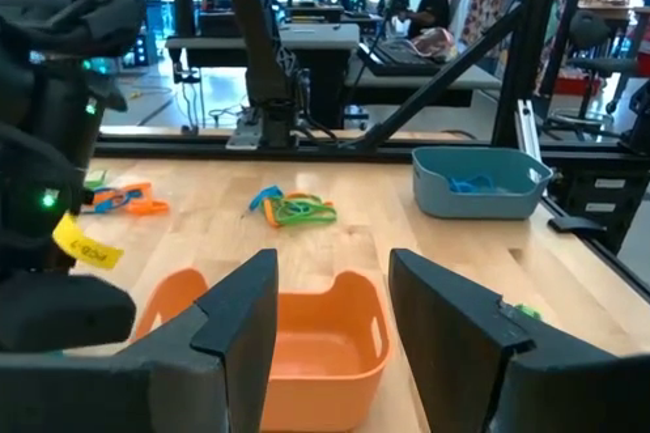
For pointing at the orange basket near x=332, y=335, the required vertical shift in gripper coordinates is down.
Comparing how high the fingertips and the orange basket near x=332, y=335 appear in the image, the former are higher.
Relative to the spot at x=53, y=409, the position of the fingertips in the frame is higher.
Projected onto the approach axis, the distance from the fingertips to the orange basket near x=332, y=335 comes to 17.5 cm.
